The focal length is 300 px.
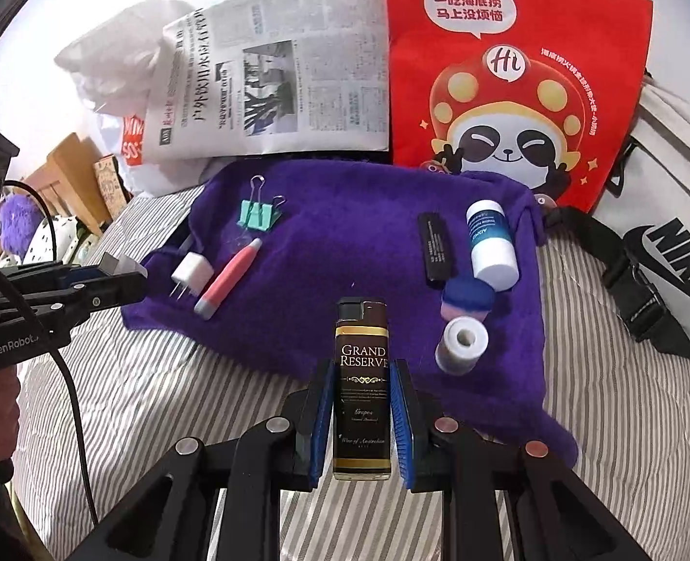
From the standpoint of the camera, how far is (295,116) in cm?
27.6

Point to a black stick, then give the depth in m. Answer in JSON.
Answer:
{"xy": [434, 248], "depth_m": 0.238}

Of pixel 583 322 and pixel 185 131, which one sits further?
pixel 185 131

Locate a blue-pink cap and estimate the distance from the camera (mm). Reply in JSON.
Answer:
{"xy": [467, 299], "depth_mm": 182}

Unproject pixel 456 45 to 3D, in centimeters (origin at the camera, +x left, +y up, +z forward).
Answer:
(-8.8, 19.6, 17.8)

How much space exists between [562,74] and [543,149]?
0.078 meters

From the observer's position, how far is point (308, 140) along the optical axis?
0.288 m

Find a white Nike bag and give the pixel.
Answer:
(681,253)

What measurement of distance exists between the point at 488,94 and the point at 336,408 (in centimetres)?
26.0

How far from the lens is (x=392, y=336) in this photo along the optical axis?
0.687 ft

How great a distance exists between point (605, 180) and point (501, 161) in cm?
11.6

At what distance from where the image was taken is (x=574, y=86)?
153 millimetres

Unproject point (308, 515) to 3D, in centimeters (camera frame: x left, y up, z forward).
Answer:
(2.5, -14.6, 14.4)

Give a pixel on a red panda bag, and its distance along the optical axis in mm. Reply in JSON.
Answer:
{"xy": [516, 78], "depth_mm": 176}

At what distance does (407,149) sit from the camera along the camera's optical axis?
0.913 feet

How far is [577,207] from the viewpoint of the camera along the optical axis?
0.238 m

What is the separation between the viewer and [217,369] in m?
0.214

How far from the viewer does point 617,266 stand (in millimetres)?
189

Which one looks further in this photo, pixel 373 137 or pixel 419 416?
pixel 373 137

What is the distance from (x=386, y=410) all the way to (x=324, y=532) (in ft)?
0.368

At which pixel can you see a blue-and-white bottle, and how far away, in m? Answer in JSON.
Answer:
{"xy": [490, 246], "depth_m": 0.204}

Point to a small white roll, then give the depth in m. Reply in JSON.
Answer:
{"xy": [461, 345], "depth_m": 0.167}

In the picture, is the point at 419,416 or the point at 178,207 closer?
the point at 419,416
